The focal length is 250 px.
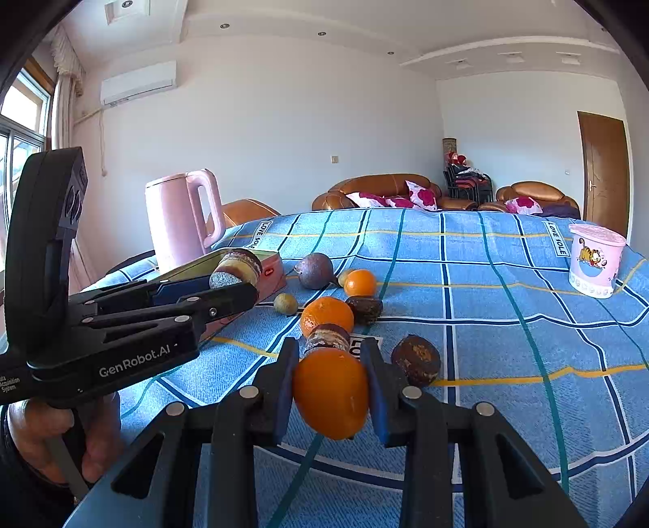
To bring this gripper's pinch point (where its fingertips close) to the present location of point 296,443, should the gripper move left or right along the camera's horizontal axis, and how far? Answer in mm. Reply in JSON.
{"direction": "left", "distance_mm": 20}

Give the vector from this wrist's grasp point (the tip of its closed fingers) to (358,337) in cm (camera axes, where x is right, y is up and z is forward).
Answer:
(2.6, -1.5, 9.0)

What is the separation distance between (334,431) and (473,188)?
4007 mm

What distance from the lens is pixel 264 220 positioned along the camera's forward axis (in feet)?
1.922

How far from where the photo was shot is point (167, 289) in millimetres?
148

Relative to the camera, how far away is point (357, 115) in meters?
2.698

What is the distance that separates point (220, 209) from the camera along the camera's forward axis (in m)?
0.473

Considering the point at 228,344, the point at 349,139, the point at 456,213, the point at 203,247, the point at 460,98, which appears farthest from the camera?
the point at 460,98

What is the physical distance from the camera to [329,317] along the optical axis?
0.665 feet

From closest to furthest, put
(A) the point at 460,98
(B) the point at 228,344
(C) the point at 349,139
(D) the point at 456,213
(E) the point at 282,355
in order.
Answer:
1. (E) the point at 282,355
2. (B) the point at 228,344
3. (D) the point at 456,213
4. (C) the point at 349,139
5. (A) the point at 460,98

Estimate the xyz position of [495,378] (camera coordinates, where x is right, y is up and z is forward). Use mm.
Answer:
(121, -71, 140)

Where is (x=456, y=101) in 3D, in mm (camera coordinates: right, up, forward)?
(2292, 3173, 3158)

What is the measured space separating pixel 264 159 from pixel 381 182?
1422 mm

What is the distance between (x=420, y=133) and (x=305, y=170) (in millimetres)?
2217

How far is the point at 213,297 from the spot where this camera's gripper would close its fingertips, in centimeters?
7.1

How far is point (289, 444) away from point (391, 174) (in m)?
3.310

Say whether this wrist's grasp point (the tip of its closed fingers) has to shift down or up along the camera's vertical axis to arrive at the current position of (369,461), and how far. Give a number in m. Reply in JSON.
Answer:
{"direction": "down", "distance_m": 0.063}

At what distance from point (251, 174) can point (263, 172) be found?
0.136 metres

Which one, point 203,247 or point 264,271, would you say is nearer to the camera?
point 264,271

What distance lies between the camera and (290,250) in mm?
483

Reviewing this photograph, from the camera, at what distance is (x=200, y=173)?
433mm

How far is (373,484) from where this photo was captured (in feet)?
0.312

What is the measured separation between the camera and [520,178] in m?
2.783

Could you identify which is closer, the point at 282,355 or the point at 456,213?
the point at 282,355

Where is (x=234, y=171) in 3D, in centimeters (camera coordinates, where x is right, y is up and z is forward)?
(-92.0, 106.6, 216.5)

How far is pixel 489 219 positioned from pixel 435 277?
0.666 ft

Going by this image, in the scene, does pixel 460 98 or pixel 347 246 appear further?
pixel 460 98
